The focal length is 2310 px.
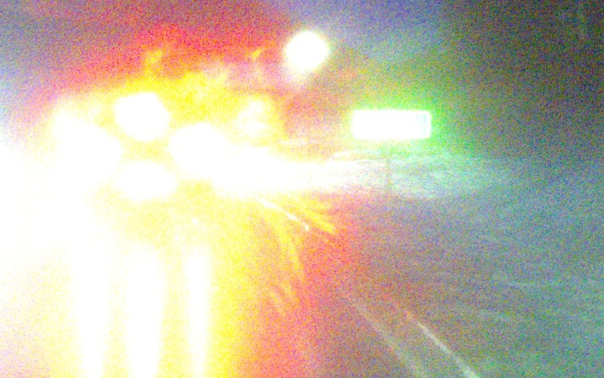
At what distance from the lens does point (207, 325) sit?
29144mm

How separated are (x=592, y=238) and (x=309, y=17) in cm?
1440

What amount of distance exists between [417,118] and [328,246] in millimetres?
2147

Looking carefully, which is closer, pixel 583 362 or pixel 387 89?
pixel 583 362

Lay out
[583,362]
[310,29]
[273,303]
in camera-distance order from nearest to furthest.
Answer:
[583,362] < [273,303] < [310,29]

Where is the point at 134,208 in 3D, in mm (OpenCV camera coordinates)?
(-2114, 242, 29106)

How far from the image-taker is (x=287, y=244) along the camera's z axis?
32145 mm

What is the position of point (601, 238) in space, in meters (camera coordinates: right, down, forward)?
(3.37, 0.55, 26.09)

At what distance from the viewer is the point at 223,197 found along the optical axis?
29315mm

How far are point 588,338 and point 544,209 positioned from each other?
16.6 meters

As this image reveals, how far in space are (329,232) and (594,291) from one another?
1209 centimetres

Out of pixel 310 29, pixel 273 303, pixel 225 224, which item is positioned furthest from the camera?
pixel 310 29

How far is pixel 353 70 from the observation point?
3996 centimetres

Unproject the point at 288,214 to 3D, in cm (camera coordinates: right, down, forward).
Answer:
(-19, 35, 3209)

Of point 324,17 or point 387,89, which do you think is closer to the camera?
point 387,89

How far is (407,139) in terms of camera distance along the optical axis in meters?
32.1

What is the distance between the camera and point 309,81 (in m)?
40.0

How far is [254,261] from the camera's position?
3198cm

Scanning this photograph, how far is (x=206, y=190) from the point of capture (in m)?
29.2

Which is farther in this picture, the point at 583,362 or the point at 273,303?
the point at 273,303

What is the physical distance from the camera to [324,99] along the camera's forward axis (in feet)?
131

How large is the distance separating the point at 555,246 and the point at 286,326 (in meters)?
6.56

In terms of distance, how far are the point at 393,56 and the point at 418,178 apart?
1716 millimetres
